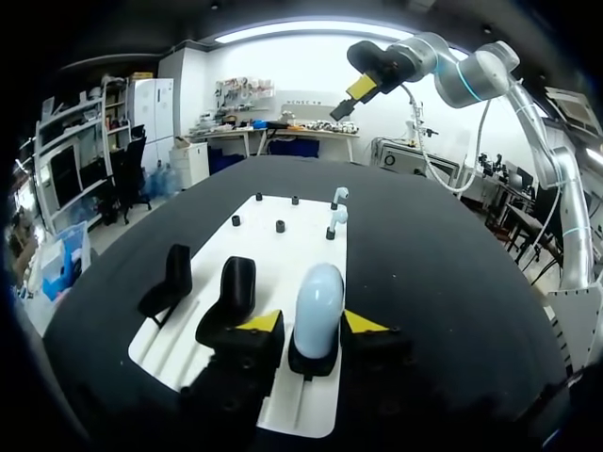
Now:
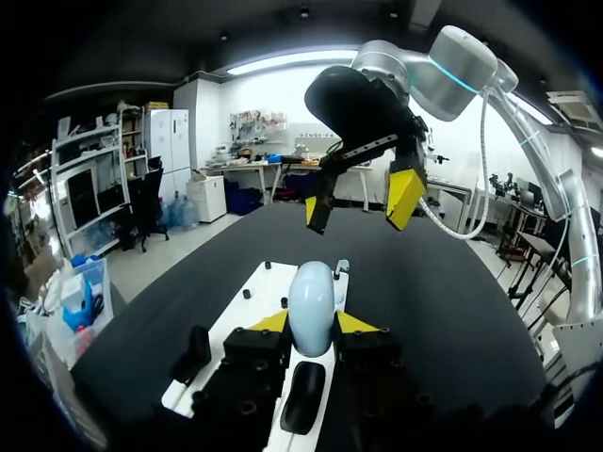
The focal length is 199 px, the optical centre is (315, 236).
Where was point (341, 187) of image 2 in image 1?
[326, 154]
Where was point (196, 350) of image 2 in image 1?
[174, 276]
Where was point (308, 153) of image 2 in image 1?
[294, 119]
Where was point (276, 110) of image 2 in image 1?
[263, 77]
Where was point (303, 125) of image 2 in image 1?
[291, 92]
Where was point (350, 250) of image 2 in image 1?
hidden
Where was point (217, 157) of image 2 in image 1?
[201, 124]
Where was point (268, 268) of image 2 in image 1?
[258, 200]
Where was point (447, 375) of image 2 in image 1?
[465, 308]
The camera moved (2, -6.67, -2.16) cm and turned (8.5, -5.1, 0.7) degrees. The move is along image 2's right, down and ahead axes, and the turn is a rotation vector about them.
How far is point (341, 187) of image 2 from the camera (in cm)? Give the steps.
In image 1: (326, 154)
Lens distortion: small
Corrected for the turn = (326, 154) rotated by (-8.5, 5.1, -0.7) degrees = (342, 186)
Shift in x = 342 - 341 = 1 px, too small to triangulate
Estimated depth ≈ 296.1 cm
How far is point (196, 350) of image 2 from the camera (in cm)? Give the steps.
In image 1: (174, 276)
Lens distortion: too large to triangulate
Estimated depth ≈ 15.3 cm
